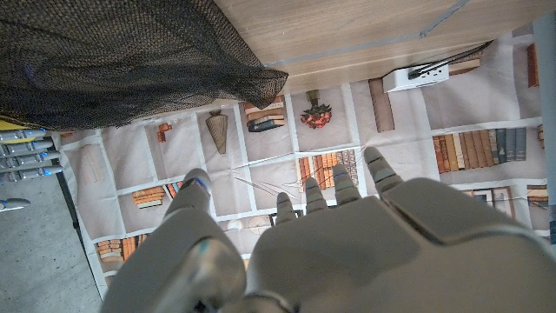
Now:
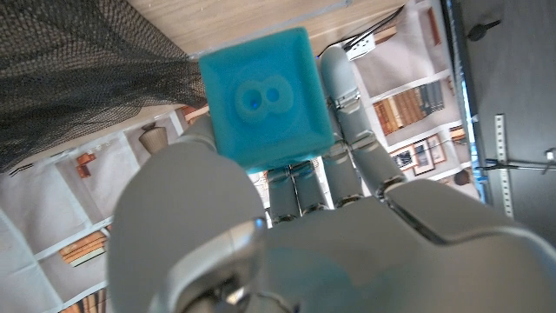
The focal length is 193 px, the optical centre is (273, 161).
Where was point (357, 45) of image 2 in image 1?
[427, 74]
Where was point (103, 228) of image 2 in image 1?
[164, 185]
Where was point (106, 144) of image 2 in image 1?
[181, 120]
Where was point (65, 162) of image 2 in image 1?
[151, 126]
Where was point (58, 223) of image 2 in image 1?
[136, 171]
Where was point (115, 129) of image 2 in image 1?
[191, 110]
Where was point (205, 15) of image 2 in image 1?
[284, 37]
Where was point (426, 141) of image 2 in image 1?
[492, 192]
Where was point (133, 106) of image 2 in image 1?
[210, 96]
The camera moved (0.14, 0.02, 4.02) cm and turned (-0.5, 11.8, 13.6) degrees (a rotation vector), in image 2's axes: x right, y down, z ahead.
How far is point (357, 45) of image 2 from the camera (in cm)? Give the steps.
Same point in image 1: (427, 74)
Lens distortion: small, but non-square pixels can throw off triangulation
Depth: about 54.8 cm
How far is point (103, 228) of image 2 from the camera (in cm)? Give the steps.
Same point in image 1: (164, 185)
Lens distortion: small, but non-square pixels can throw off triangulation
Depth: about 56.8 cm
